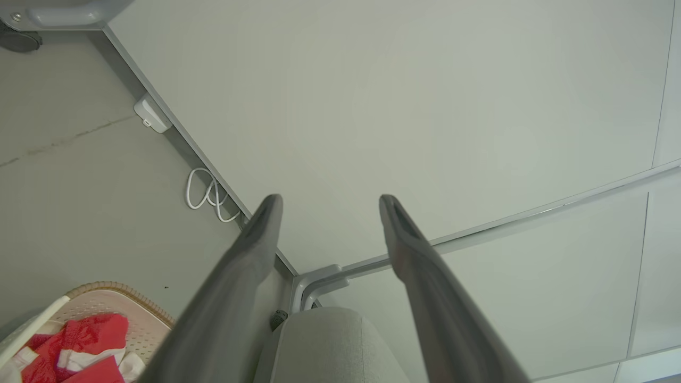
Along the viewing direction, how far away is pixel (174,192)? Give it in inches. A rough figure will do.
The camera is 27 in from pixel (174,192).
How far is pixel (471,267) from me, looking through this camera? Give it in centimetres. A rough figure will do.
Around 93 cm.
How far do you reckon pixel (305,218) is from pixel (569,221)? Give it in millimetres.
Close to 847 mm.
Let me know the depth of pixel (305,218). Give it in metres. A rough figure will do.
Close to 0.84 m.
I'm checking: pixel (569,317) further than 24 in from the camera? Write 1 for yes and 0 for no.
1
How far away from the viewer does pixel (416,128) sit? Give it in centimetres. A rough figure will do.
Approximately 68 cm.
